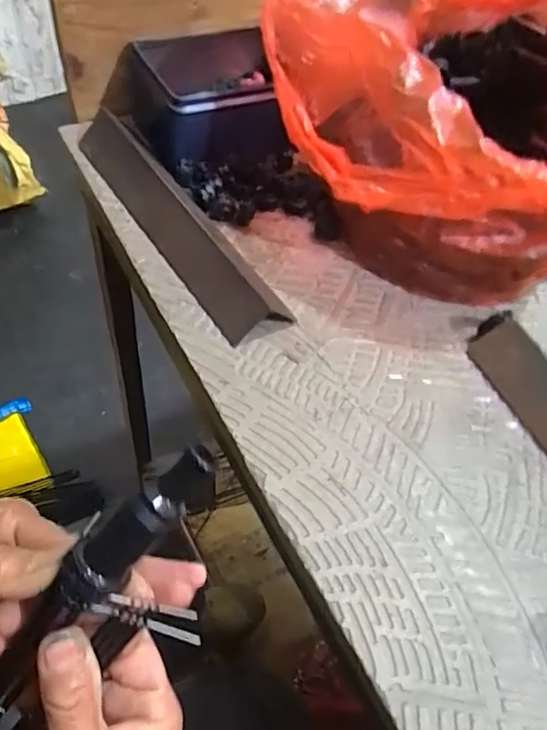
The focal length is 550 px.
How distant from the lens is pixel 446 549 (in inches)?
11.73

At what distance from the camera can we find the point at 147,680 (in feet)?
0.699

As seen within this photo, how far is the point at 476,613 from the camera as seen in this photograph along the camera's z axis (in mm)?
279

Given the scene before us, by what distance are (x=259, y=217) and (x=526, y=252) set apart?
193 millimetres

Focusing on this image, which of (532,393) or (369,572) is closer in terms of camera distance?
(369,572)

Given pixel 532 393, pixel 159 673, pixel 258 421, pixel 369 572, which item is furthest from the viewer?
pixel 532 393

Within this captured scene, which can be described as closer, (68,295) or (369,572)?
(369,572)

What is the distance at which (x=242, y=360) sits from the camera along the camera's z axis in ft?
1.169

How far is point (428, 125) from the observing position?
33.5 cm

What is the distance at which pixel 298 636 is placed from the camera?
887mm

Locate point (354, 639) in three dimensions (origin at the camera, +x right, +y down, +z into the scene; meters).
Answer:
(0.039, 0.134, 0.260)

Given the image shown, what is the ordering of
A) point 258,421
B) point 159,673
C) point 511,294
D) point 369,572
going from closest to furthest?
point 159,673 → point 369,572 → point 258,421 → point 511,294

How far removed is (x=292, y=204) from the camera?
0.455 m

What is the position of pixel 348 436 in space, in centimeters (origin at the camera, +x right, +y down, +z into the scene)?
(4.4, 4.4, 33.3)

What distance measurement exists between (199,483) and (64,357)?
536 mm

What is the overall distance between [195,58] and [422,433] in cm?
37.9

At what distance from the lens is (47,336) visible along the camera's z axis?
4.453 feet

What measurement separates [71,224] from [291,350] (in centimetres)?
144.9

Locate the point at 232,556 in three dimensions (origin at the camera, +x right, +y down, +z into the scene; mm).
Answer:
(-75, 346, 958)

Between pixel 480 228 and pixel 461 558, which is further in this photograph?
pixel 480 228

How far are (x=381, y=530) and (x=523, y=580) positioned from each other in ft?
0.261

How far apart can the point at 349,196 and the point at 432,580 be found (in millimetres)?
236

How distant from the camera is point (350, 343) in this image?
37.8 cm
